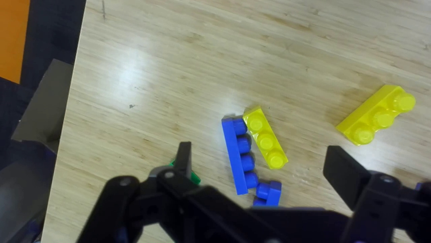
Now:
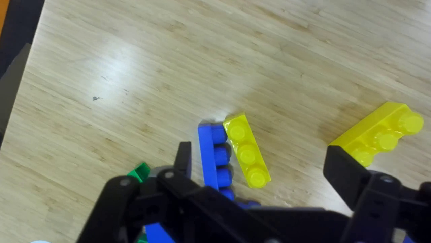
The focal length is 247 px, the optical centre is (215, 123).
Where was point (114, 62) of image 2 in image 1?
[144, 74]
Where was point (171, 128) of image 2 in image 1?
[198, 125]
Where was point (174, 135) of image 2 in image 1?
[201, 130]
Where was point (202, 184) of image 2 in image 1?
[228, 170]
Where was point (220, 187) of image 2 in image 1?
[245, 171]
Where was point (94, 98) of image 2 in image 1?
[130, 106]
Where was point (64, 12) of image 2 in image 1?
[97, 36]
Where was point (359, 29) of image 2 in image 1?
[354, 23]
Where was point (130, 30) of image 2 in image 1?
[155, 45]
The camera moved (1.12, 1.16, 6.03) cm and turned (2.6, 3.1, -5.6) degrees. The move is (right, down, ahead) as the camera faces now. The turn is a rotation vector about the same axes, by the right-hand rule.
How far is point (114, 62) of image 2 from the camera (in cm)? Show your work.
Match in image 1: (144, 74)
Lens distortion: small
Without the rotation = (144, 74) rotated by (-2.6, -3.1, 5.6) degrees = (135, 77)
Disparity in x = 135 − 114 = 21 px
Pixels from centre = 135 − 215 = -80 px
Depth = (focal length × move right − pixels from centre × move ahead) / disparity = (247 × 1.12 − (-80) × 6.03) / 21 = (276.64 − (-482.4)) / 21 = 759.04 / 21 = 36.1 cm
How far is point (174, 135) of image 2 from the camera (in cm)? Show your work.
Match in image 1: (201, 130)
Lens distortion: small
Without the rotation = (201, 130) rotated by (-2.6, -3.1, 5.6) degrees = (186, 139)
Disparity in x = 186 − 174 = 12 px
Pixels from centre = 186 − 215 = -29 px
Depth = (focal length × move right − pixels from centre × move ahead) / disparity = (247 × 1.12 − (-29) × 6.03) / 12 = (276.64 − (-174.87)) / 12 = 451.51 / 12 = 37.6 cm
